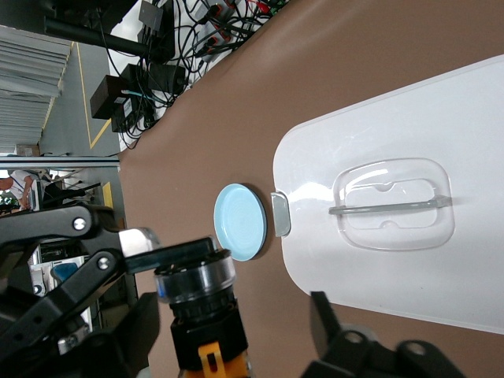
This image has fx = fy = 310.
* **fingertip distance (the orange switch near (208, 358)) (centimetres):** 4.9
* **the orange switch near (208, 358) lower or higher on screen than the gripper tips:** lower
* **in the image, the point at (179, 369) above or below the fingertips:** below
